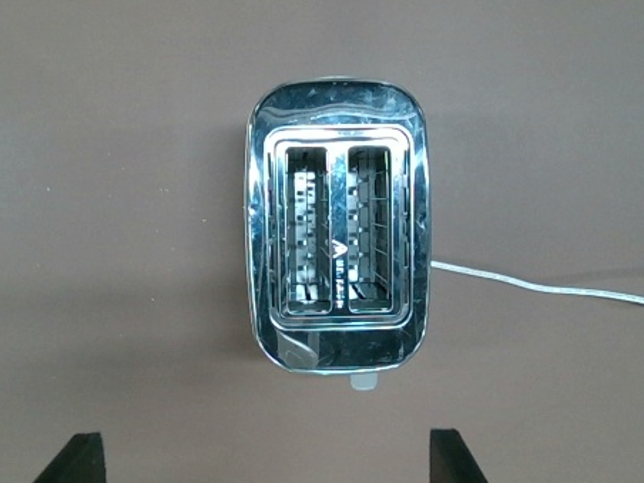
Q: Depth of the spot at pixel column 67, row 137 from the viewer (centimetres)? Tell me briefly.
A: Maybe 61.5cm.
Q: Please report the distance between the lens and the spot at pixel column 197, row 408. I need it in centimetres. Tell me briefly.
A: Its depth is about 64.9cm.
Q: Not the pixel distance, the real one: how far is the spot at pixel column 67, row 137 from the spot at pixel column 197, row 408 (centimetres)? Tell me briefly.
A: Estimated: 34.8cm.
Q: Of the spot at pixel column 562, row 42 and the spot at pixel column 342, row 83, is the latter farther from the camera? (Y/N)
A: N
